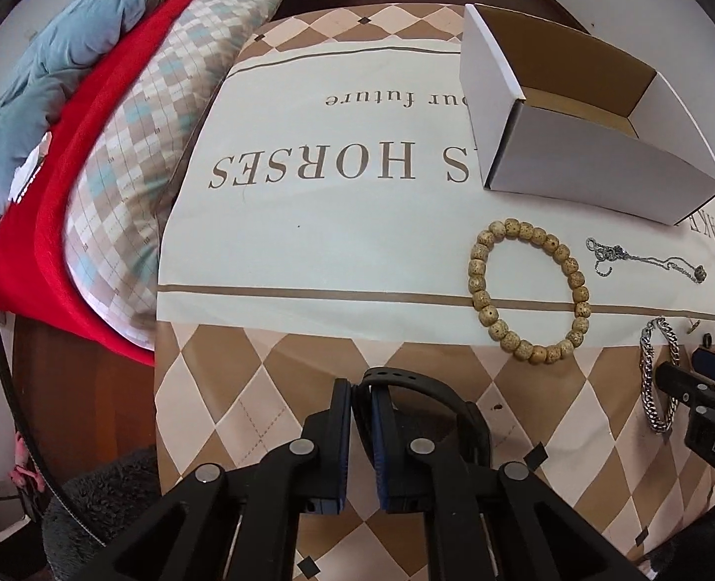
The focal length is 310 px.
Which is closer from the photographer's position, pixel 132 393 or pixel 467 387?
pixel 467 387

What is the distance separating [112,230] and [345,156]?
21.7 centimetres

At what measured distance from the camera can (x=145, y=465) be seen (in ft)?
0.63

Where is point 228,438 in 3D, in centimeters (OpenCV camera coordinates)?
(-7.4, 8.3, 14.8)

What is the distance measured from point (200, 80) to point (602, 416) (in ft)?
1.62

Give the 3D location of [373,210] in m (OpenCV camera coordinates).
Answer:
(0.009, -0.045, 0.169)

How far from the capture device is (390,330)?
151 millimetres

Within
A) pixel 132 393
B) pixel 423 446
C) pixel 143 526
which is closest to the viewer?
pixel 143 526

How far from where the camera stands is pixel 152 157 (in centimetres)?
24.0

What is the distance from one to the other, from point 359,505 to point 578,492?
13.0cm

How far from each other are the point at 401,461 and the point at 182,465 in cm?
15.9

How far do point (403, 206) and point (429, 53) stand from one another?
0.17 meters

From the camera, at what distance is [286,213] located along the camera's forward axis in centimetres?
17.6

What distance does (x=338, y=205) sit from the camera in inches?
6.80

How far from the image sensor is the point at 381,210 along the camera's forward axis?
16.8 centimetres

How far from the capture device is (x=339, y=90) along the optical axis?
200 millimetres

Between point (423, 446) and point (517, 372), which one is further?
point (517, 372)

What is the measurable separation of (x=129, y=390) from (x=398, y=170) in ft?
3.06

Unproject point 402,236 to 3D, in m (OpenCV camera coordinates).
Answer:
(0.025, -0.029, 0.163)

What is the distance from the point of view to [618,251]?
142 millimetres

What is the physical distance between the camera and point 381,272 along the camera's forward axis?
0.16 m

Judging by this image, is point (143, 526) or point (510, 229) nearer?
point (143, 526)

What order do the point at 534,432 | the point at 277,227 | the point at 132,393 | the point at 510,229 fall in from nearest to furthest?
the point at 534,432 < the point at 510,229 < the point at 277,227 < the point at 132,393
